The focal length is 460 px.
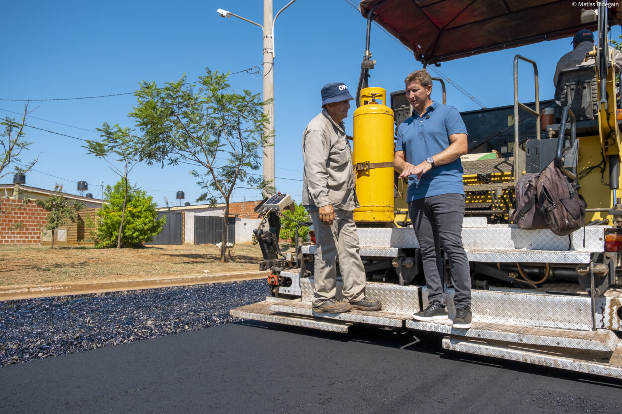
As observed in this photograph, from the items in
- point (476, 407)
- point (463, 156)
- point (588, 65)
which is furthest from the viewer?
point (463, 156)

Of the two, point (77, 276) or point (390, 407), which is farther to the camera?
point (77, 276)

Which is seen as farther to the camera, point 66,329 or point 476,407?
point 66,329

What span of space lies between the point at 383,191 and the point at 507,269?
1.43m

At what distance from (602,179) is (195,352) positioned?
3.92 meters

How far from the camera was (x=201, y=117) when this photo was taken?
12.6m

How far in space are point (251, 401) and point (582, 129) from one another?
3.78 metres

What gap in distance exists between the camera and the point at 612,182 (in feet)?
13.2

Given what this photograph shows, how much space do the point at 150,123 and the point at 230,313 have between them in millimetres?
8911

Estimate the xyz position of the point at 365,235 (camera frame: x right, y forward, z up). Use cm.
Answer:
(53, 443, -27)

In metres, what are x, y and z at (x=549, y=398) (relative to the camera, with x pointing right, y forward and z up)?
(1.42, 2.74, -1.15)

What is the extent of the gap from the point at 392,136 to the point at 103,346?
3460mm

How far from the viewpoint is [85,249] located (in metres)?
17.7

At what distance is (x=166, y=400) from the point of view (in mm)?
2734

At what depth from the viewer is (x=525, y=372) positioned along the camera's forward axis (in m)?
3.25

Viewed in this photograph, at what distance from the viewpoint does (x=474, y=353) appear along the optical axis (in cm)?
337

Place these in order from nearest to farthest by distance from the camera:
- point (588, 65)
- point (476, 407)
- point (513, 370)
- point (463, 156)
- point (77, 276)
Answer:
point (476, 407) < point (513, 370) < point (588, 65) < point (463, 156) < point (77, 276)

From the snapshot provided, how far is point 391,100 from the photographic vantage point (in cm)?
591

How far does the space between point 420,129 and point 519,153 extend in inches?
43.3

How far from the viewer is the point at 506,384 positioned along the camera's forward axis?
300cm

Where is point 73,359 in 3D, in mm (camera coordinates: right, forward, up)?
(-1890, 3654, -1214)

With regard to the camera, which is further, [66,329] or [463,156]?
[463,156]

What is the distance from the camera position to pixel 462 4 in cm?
559
